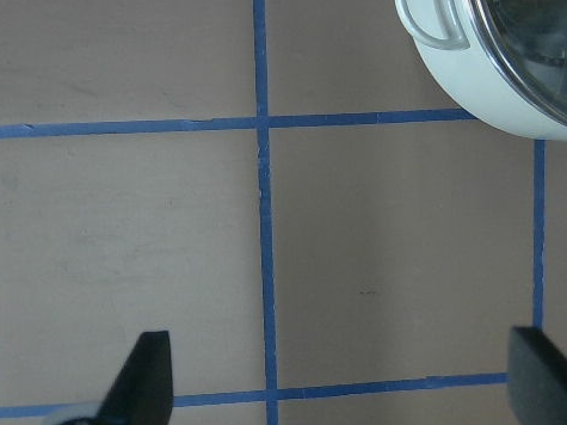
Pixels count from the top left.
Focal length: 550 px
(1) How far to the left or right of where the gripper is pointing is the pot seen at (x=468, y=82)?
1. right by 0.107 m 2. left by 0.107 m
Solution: 1
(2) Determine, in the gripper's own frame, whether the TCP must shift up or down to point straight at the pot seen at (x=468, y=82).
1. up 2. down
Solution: 1
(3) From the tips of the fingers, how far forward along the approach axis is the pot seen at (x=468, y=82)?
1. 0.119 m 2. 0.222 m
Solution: 2
